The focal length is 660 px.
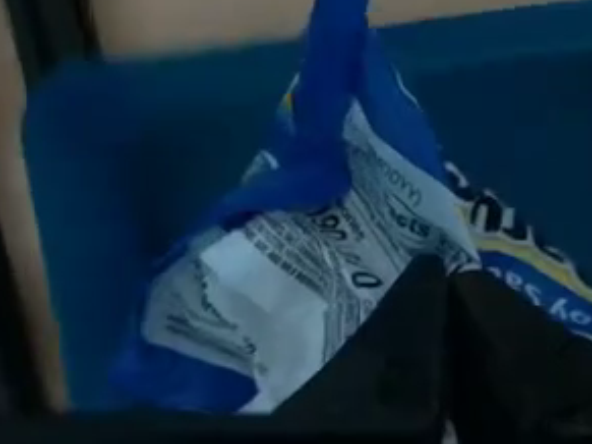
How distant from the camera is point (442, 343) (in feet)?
0.243

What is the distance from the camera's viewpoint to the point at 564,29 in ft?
0.625

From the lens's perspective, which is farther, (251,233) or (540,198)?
(540,198)

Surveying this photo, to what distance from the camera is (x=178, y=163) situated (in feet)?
0.702

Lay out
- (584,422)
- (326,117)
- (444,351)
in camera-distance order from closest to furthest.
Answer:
(584,422) → (444,351) → (326,117)

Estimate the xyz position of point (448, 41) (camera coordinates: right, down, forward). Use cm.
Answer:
(4.7, -5.5, 19.5)

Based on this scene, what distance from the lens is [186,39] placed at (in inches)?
8.42

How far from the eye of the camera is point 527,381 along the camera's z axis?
0.063 m

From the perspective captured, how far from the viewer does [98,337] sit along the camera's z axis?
0.204m

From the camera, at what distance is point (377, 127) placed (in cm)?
11.2

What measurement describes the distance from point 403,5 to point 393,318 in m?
0.146

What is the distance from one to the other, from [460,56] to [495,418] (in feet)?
0.486

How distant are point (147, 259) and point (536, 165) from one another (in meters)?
0.127

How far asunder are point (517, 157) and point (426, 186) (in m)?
0.107

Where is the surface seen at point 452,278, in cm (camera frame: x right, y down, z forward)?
(2.2, 0.8, 9.2)

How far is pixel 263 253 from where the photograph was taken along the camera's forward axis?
0.123 meters

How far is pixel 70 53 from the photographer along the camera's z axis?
216 millimetres

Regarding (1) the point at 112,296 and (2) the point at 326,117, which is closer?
(2) the point at 326,117

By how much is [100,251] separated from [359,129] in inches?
4.68

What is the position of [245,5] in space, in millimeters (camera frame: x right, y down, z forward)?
(-16, -68, 208)

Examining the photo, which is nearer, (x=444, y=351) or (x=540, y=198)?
(x=444, y=351)

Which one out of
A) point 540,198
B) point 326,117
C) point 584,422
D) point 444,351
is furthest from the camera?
point 540,198
